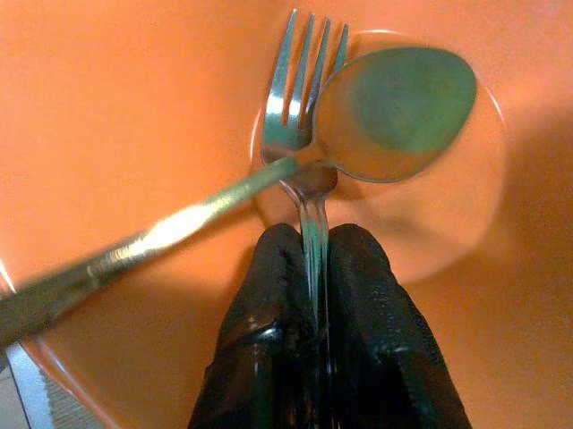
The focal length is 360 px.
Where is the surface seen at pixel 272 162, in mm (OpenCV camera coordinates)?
(-4, -16, 117)

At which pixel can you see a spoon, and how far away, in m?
(394, 111), 0.119 m

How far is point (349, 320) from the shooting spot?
0.065m

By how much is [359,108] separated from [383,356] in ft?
0.275

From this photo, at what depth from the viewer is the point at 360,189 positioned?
0.400ft

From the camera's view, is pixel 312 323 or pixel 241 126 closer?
pixel 312 323

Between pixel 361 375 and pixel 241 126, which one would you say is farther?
pixel 241 126

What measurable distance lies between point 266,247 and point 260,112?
0.186 ft

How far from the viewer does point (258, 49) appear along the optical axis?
11.8cm

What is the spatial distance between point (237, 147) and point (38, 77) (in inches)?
2.13

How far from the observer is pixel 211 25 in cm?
11.1

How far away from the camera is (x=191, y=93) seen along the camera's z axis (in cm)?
11.2

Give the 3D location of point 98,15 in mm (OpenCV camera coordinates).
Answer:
(-46, -48, 88)

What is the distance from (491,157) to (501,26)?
4.4 centimetres

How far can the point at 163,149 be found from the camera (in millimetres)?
105

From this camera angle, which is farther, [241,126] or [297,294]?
[241,126]

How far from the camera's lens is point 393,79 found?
12.0 centimetres

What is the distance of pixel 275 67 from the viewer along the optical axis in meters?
0.121

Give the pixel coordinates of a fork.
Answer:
(300, 80)
